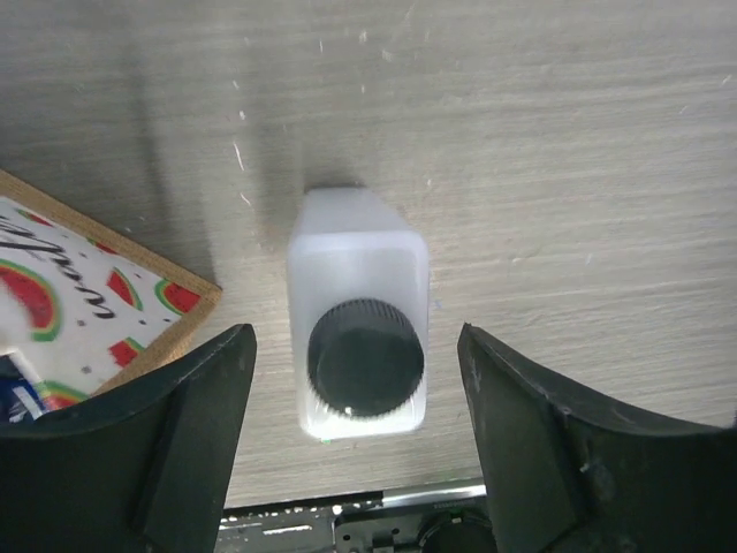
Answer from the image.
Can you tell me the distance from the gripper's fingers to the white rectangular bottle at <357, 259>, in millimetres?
27 mm
